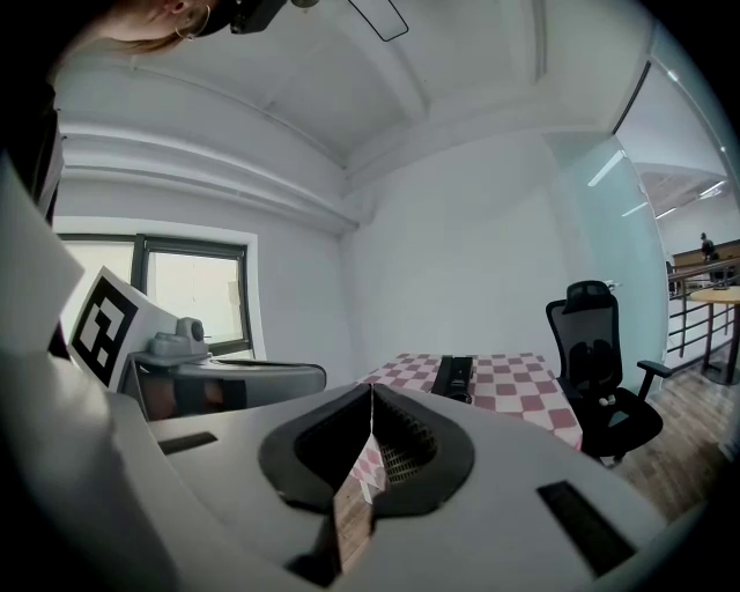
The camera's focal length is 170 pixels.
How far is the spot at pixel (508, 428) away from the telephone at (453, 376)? 60.8 cm
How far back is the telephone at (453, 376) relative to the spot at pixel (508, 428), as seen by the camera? 50.7 cm
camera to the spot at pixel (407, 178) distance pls 163.5 cm
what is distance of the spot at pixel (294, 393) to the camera 10.4 cm
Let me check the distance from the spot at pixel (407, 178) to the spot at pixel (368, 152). 88.3 cm
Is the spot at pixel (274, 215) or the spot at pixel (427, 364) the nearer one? The spot at pixel (427, 364)
